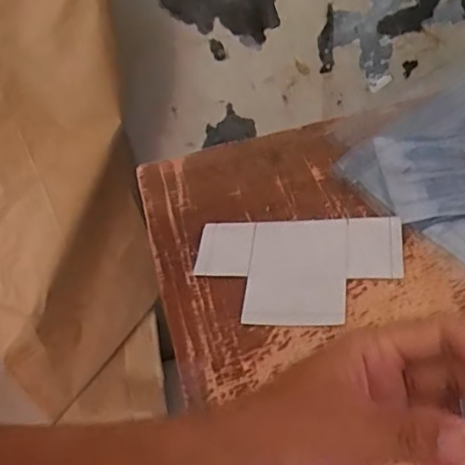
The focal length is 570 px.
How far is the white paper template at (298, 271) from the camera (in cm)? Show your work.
Edge pixels: (193, 274), (403, 267)
Actual span: about 16.6 cm
Apparent span = sqrt((403 - 193)^2 + (274 - 267)^2) = 210 px
Distance = focal length * actual span / apparent span = 570 * 16.6 / 210 = 45.1 cm
